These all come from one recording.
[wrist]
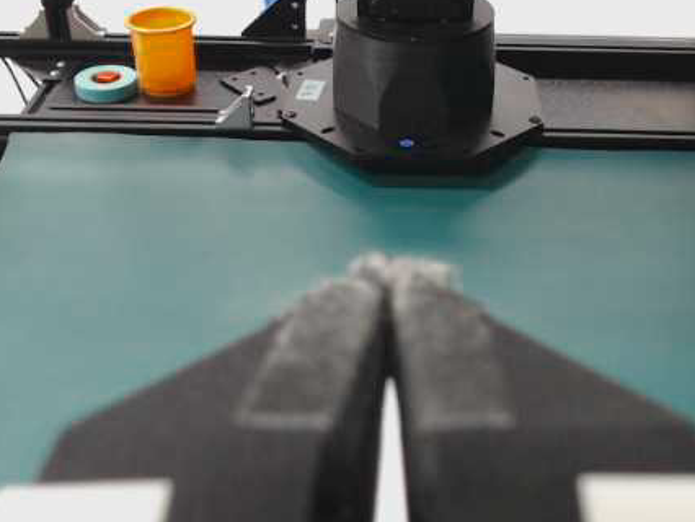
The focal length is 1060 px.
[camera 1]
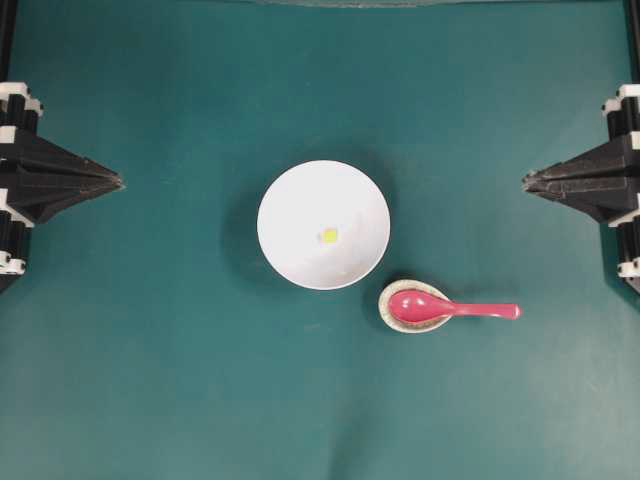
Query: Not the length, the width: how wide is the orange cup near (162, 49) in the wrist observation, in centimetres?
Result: 5.1 centimeters.
